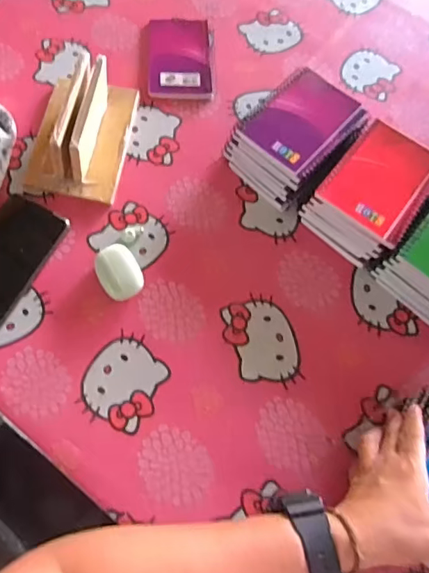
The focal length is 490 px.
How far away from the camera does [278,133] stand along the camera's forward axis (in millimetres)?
539

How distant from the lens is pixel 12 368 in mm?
457

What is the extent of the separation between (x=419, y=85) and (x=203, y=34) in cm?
29.6

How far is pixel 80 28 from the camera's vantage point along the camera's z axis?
0.608 metres

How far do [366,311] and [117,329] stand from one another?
0.855 ft

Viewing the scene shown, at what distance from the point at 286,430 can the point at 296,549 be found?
14.2cm

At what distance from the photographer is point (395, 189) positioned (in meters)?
0.540

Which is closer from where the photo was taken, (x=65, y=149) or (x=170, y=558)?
(x=170, y=558)

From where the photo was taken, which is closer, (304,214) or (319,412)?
(319,412)

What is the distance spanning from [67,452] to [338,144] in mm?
420

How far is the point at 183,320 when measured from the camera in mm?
509

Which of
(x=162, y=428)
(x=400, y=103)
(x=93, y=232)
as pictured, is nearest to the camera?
(x=162, y=428)

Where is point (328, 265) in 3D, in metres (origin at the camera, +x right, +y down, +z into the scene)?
(0.117, -0.027, 0.561)

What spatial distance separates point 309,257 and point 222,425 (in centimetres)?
20.4

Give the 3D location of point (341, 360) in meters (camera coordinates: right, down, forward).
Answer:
(0.119, 0.070, 0.525)

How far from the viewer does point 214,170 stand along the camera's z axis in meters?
0.574

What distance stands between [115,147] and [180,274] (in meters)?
0.170

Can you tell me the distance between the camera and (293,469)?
19.00 inches

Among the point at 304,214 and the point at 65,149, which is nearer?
the point at 65,149

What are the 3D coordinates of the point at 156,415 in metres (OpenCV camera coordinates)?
(-0.059, 0.120, 0.473)

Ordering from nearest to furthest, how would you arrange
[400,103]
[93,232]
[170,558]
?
[170,558]
[93,232]
[400,103]

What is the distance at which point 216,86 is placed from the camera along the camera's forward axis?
0.609 metres

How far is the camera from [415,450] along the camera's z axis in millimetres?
438
